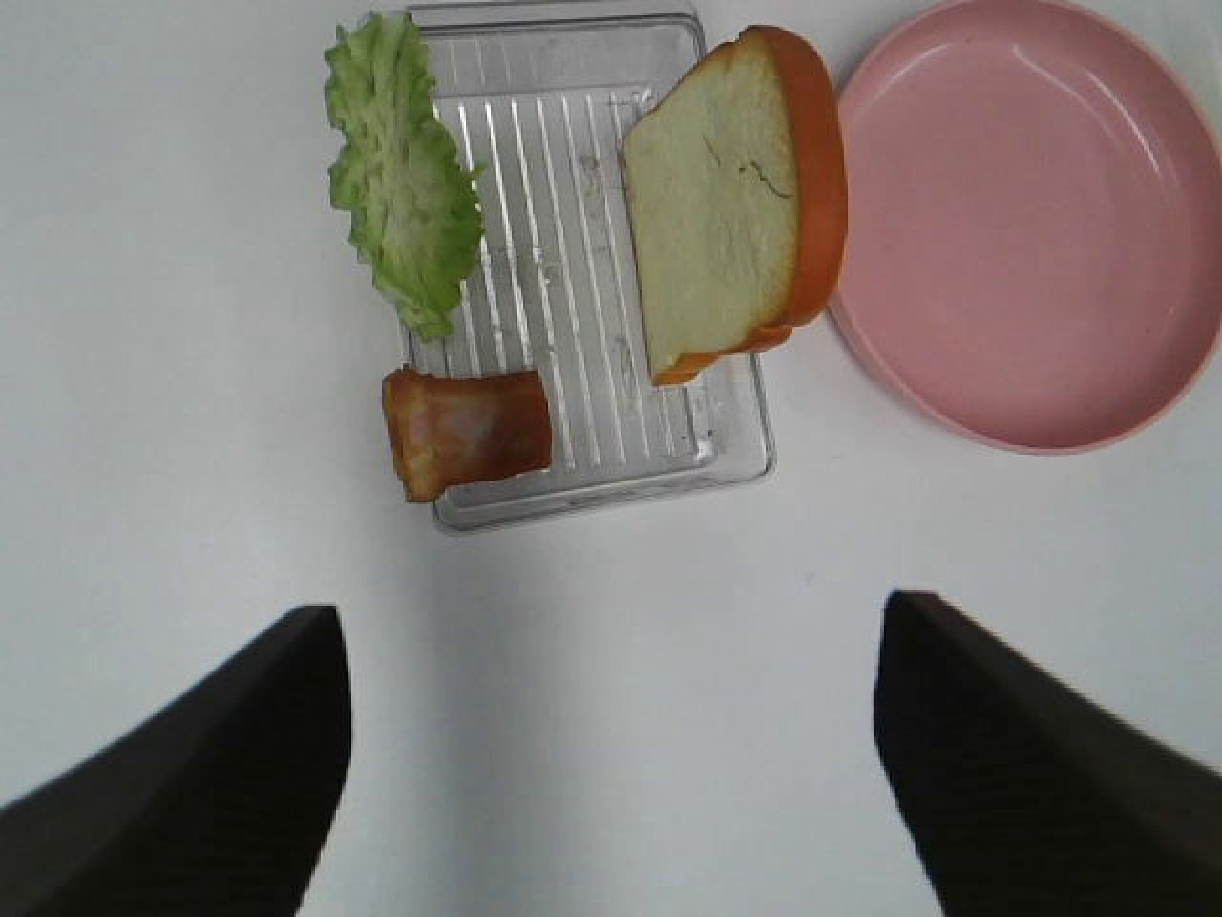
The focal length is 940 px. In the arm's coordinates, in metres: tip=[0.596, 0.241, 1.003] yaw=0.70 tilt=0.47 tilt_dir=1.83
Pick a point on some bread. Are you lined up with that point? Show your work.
Bread: at (736, 163)
Going straight down, the gripper lands at: (450, 532)
Gap right in the image ≈ 0.083 m
Gap up in the image ≈ 0.128 m
Image right, in the arm's axes = (cos(yaw), sin(yaw)) = (cos(0.70), sin(0.70)) = (0.765, 0.644)
Image up, in the arm's axes = (-sin(yaw), cos(yaw)) = (-0.644, 0.765)
Move = gap right × image right + gap up × image up = 0.083 × (0.765, 0.644) + 0.128 × (-0.644, 0.765) = (-0.019, 0.151) m
Goal = tip + move = (0.596, 0.241) + (-0.019, 0.151) = (0.577, 0.392) m
Distance to move = √((-0.019)² + 0.151²) = 0.152 m
Lined up (within 0.02 m)? 0.152 ≥ 0.02, so no
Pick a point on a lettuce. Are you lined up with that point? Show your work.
Lettuce: at (396, 172)
Going straight down, the gripper lands at: (450, 532)
Gap right in the image ≈ -0.026 m
Gap up in the image ≈ 0.133 m
Image right, in the arm's axes = (cos(yaw), sin(yaw)) = (cos(0.70), sin(0.70)) = (0.765, 0.644)
Image up, in the arm's axes = (-sin(yaw), cos(yaw)) = (-0.644, 0.765)
Move = gap right × image right + gap up × image up = -0.026 × (0.765, 0.644) + 0.133 × (-0.644, 0.765) = (-0.106, 0.085) m
Goal = tip + move = (0.596, 0.241) + (-0.106, 0.085) = (0.490, 0.326) m
Distance to move = √((-0.106)² + 0.085²) = 0.136 m
Lined up (within 0.02 m)? 0.136 ≥ 0.02, so no
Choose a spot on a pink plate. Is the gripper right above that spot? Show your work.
Pink plate: at (1033, 277)
Going straight down, the gripper lands at: (450, 532)
Gap right in the image ≈ 0.270 m
Gap up in the image ≈ 0.120 m
Image right, in the arm's axes = (cos(yaw), sin(yaw)) = (cos(0.70), sin(0.70)) = (0.765, 0.644)
Image up, in the arm's axes = (-sin(yaw), cos(yaw)) = (-0.644, 0.765)
Move = gap right × image right + gap up × image up = 0.270 × (0.765, 0.644) + 0.120 × (-0.644, 0.765) = (0.129, 0.266) m
Goal = tip + move = (0.596, 0.241) + (0.129, 0.266) = (0.725, 0.507) m
Distance to move = √(0.129² + 0.266²) = 0.296 m
Lined up (within 0.02 m)? 0.296 ≥ 0.02, so no
